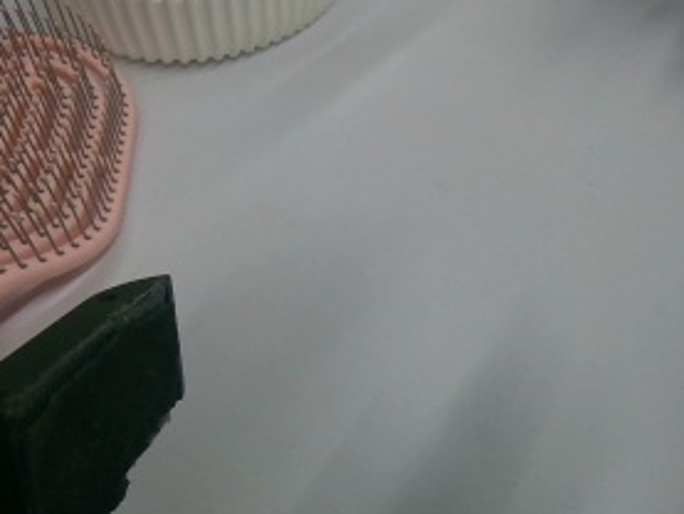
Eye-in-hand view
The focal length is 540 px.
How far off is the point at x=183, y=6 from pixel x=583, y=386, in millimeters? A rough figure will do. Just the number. 202
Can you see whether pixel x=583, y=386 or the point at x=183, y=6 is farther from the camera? point at x=183, y=6
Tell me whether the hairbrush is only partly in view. Yes, the hairbrush is cut off by the left edge of the photo.
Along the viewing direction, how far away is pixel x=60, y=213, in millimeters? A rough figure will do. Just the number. 175
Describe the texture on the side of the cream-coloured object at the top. Its side is ribbed with vertical ridges.
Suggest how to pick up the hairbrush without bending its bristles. Grip its handle or solid rim
